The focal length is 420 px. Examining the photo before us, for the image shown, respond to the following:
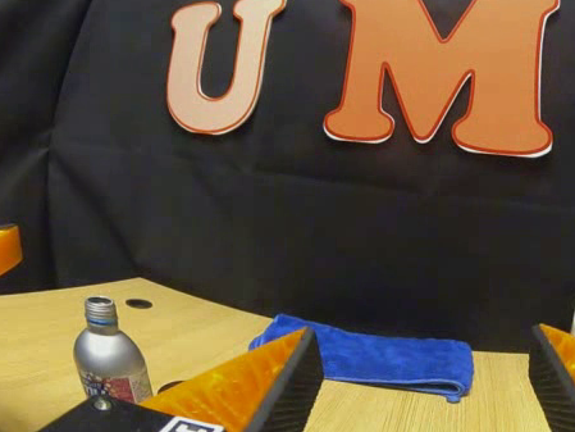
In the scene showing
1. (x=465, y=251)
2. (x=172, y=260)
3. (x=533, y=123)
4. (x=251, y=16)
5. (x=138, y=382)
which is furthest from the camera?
(x=172, y=260)

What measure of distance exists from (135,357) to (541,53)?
0.65 m

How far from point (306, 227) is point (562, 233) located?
1.376 feet

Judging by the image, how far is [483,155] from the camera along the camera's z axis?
0.54 metres

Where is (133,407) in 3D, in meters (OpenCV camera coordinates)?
(-0.047, 0.059, 0.095)

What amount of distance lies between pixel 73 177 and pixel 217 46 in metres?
0.57

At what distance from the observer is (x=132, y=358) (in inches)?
12.15

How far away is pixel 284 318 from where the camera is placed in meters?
0.72

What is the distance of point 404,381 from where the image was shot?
522 mm

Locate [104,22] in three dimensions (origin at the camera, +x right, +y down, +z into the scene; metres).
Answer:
(-0.569, -0.557, 0.953)

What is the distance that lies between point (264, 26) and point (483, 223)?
0.56 meters

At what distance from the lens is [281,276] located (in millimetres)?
755

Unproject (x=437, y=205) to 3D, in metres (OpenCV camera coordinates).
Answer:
(0.226, -0.015, 0.589)

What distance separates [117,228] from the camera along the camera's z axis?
97.7 cm

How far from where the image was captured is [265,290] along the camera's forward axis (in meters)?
0.78

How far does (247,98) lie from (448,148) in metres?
0.38

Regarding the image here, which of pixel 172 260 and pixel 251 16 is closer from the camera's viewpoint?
pixel 251 16

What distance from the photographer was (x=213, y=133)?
77.6 cm

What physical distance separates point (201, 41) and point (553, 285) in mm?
835

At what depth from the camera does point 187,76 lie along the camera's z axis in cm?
79.8

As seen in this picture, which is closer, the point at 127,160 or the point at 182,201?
the point at 182,201

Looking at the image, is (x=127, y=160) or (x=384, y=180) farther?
(x=127, y=160)

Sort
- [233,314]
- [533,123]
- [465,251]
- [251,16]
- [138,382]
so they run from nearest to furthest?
[138,382], [533,123], [465,251], [251,16], [233,314]
